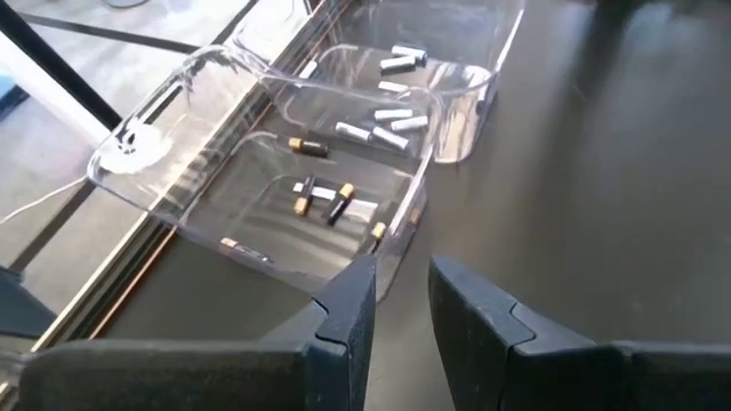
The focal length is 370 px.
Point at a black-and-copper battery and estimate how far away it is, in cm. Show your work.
Position in the image: (336, 207)
Endpoints: (326, 221), (351, 184)
Apparent size = √((351 − 326)² + (221 − 184)²) = 45 px
True size ≈ 4.5 cm
Depth = focal length × true size / apparent size = 370 × 4.5 / 45 = 37.0 cm
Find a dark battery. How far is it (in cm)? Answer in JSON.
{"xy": [303, 201], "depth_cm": 36.4}
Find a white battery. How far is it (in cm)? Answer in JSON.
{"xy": [382, 133], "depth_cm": 39.2}
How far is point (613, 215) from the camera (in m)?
0.32
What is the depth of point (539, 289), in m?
0.30
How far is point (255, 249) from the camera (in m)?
0.35
